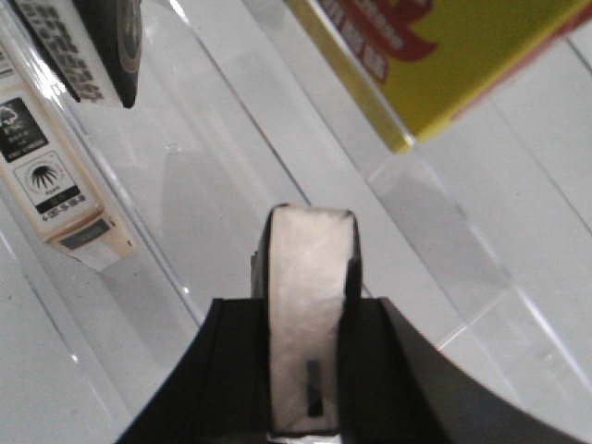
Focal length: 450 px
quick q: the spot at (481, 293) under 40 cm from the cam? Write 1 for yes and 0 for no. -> 1
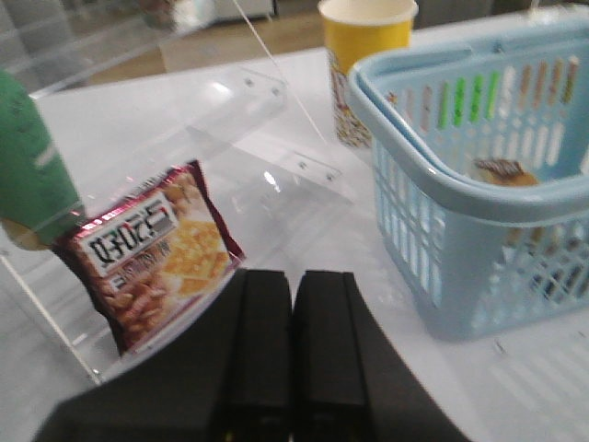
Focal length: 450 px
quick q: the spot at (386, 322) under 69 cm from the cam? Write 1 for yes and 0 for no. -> 1
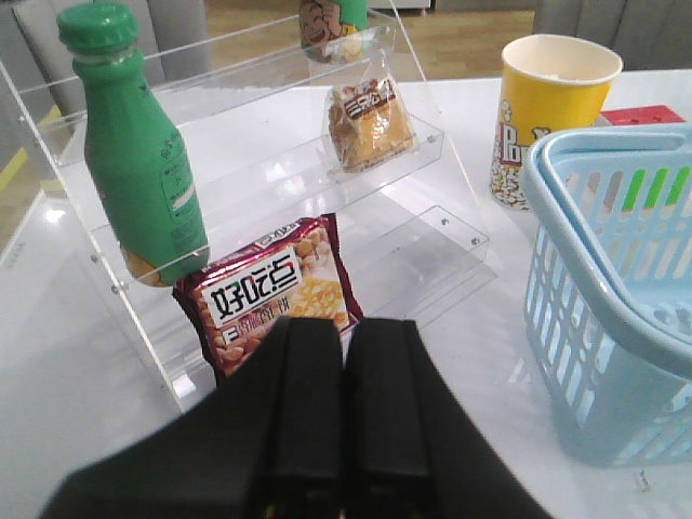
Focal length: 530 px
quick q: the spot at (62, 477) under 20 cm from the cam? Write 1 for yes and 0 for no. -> 0
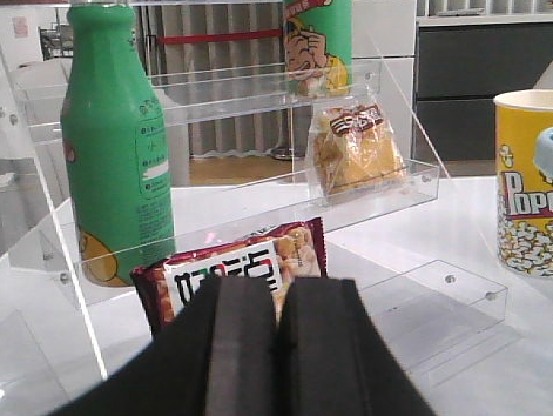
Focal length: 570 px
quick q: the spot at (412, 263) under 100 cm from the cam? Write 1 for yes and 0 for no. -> 1
